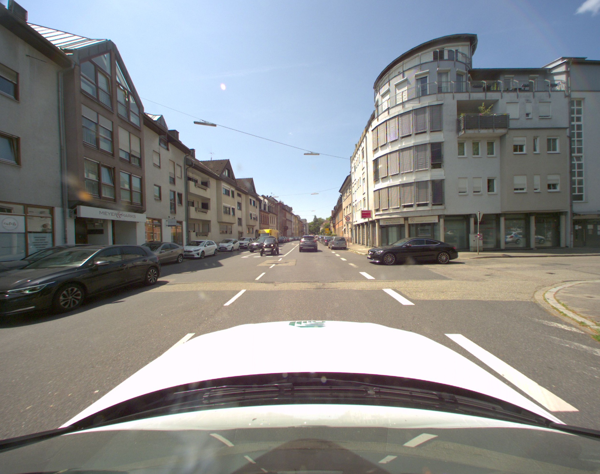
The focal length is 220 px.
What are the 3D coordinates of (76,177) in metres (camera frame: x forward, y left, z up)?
(11.78, 11.92, 3.00)

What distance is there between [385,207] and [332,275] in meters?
12.7

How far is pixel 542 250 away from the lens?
1634cm

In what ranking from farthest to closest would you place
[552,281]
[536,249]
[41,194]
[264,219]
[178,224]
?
[264,219]
[178,224]
[536,249]
[41,194]
[552,281]

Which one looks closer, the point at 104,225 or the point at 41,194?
the point at 41,194

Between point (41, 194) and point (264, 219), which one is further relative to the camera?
point (264, 219)

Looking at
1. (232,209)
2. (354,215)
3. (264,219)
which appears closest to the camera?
(354,215)

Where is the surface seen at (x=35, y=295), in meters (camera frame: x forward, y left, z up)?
(4.69, 5.62, -1.23)

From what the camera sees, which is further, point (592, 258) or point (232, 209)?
point (232, 209)

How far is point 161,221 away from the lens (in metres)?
19.7

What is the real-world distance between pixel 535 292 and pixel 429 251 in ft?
18.6

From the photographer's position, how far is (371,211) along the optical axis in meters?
21.8

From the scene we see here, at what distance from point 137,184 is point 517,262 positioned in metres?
23.8

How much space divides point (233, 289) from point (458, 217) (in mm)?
18137

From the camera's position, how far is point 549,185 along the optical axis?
1660cm

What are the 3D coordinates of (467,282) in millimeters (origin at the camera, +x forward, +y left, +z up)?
(7086, -5162, -1459)

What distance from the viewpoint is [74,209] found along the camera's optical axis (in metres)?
11.8

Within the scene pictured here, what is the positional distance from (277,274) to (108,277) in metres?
5.23

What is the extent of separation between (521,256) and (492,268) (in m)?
7.03

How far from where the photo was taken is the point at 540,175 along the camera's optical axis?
1641 cm

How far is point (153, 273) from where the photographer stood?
779 cm

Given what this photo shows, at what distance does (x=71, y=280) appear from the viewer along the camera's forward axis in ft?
16.9

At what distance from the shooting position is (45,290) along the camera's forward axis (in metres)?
4.74
